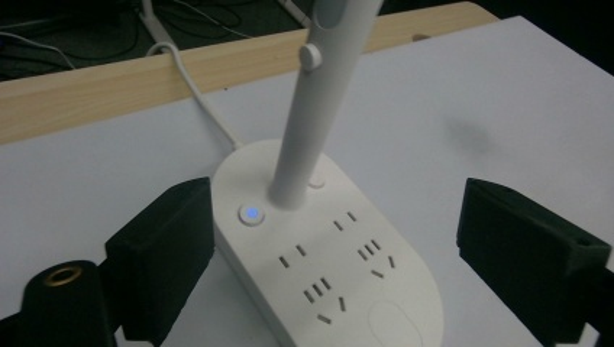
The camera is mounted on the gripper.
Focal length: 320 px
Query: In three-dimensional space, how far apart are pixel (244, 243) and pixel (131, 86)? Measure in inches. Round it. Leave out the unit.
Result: 9
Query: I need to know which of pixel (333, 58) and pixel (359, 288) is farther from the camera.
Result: pixel (359, 288)
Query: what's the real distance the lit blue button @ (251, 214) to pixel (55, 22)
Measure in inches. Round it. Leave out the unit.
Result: 63
